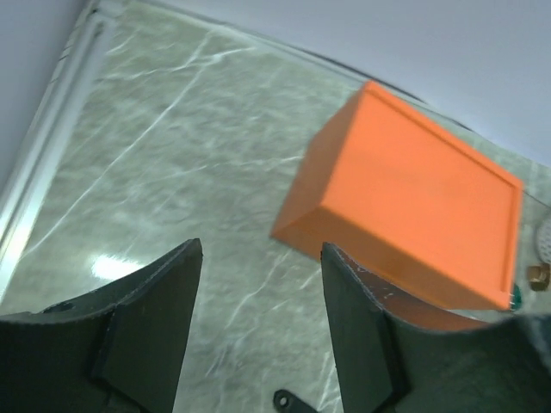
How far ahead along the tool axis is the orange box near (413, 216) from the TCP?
128 mm in the pointing direction.
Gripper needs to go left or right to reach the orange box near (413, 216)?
Pretty sure it's right.
